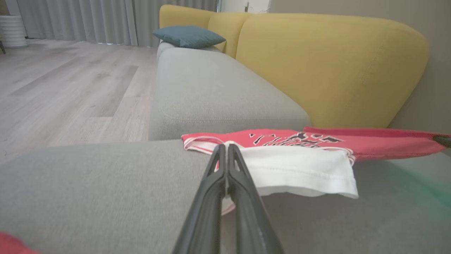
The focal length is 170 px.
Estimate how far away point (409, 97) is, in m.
0.62
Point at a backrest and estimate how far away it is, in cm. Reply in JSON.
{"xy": [343, 62], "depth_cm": 55.6}
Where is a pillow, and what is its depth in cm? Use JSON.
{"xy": [190, 36], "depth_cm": 137.9}
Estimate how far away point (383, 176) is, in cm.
30.7
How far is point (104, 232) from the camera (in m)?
0.17
